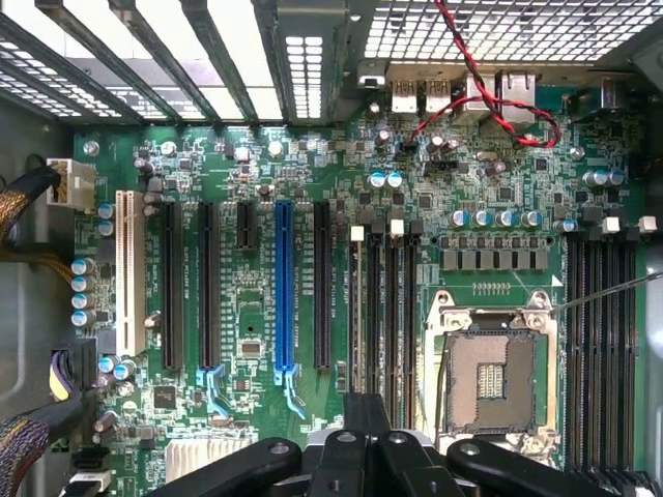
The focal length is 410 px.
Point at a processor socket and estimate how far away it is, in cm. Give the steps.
Location: (492, 383)
Endpoints: (490, 332), (490, 432)
Size in the image = 432 - 332 = 100 px
Real size ~ 5.7 cm
Distance from the camera = focal length * real size / size in the image = 410 * 5.7 / 100 = 23.4 cm
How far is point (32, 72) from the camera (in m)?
0.157
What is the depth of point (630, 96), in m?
0.230
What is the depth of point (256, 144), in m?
0.226
